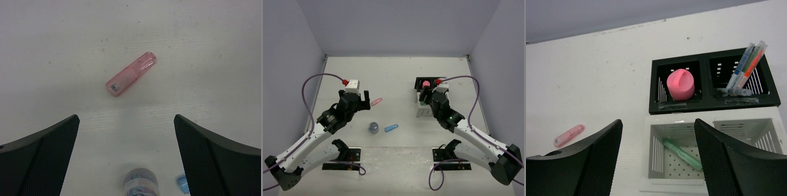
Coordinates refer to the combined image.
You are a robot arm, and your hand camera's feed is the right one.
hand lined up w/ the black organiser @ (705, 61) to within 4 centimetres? No.
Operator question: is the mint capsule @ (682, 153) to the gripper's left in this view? No.
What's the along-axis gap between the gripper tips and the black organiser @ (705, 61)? 14.3 centimetres.
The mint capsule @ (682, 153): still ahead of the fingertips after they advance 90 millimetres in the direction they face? No.
